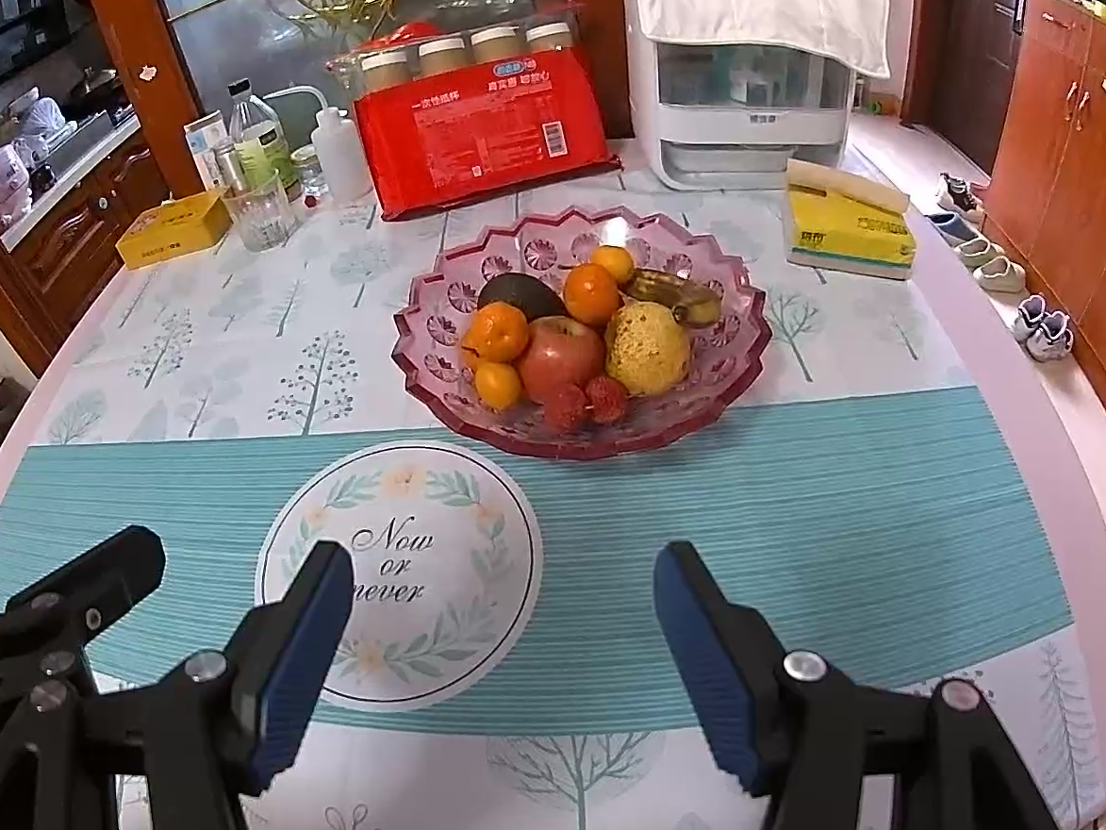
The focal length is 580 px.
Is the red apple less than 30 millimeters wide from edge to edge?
No
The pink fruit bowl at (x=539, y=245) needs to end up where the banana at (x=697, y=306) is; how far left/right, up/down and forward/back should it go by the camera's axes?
93 millimeters right, 78 millimeters down, 151 millimeters back
